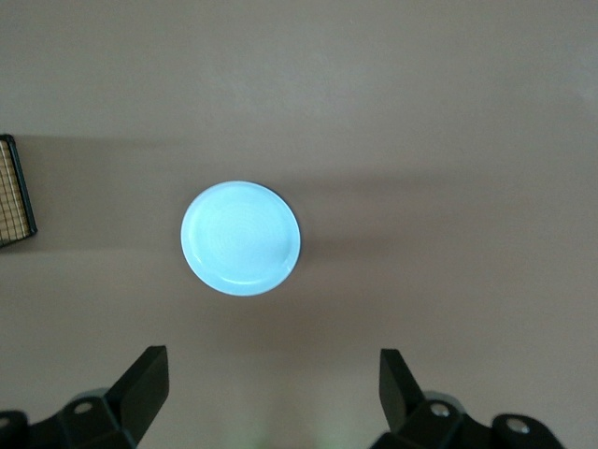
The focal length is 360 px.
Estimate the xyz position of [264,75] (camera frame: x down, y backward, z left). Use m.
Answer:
(-0.215, -0.514, 0.052)

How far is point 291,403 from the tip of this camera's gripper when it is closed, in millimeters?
562

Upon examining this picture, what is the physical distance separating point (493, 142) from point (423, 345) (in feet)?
1.151

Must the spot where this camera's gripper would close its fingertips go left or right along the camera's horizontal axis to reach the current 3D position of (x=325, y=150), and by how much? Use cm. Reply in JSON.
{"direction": "right", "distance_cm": 4.7}

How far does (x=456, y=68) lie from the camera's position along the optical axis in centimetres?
50.8

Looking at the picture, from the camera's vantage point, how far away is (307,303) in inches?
23.90

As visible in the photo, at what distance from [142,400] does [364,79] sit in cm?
49.5

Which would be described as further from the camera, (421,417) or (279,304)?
(279,304)

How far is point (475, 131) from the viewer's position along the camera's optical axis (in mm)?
530

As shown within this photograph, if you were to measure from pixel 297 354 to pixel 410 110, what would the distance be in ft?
1.444

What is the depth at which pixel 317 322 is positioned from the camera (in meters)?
0.615

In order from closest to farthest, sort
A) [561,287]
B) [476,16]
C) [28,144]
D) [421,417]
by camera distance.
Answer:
[421,417]
[476,16]
[28,144]
[561,287]

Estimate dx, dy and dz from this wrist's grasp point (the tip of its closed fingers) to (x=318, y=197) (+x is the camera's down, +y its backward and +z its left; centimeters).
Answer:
(-10.3, -39.6, -3.7)

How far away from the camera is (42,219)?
575 millimetres

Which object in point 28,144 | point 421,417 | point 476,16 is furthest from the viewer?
point 28,144

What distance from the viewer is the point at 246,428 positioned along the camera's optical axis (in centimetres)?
67.6

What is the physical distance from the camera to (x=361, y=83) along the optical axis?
51.5cm

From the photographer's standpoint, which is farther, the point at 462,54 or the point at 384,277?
the point at 384,277

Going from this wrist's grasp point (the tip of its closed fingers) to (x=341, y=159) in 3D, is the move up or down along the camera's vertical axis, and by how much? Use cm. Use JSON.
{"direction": "up", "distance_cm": 15.9}

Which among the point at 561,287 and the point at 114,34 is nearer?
the point at 114,34

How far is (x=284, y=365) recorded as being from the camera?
2.094 ft

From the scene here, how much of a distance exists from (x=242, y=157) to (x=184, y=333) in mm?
321

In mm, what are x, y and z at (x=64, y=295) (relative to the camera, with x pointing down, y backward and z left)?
(118, -609, 402)

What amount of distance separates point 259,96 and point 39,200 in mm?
385

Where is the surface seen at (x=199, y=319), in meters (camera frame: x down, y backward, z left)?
(0.160, -0.618, 0.174)

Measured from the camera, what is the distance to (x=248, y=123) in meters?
0.532

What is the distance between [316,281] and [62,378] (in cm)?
50.0
